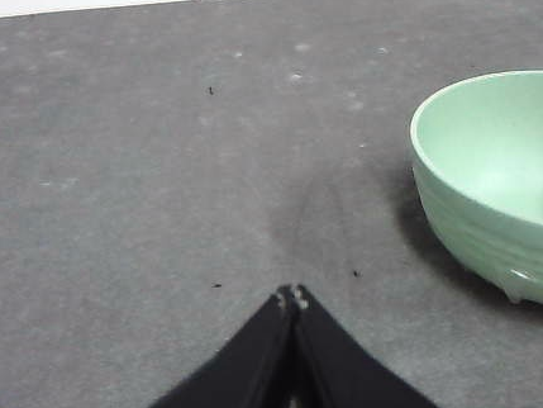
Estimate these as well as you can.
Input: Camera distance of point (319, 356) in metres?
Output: Roughly 0.096 m.
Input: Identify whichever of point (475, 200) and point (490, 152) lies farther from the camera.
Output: Point (490, 152) sits farther back.
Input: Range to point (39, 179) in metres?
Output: Its depth is about 0.405 m.
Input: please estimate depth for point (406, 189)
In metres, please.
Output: Somewhere near 0.367 m.
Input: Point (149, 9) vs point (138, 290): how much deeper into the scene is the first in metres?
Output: 0.413 m.
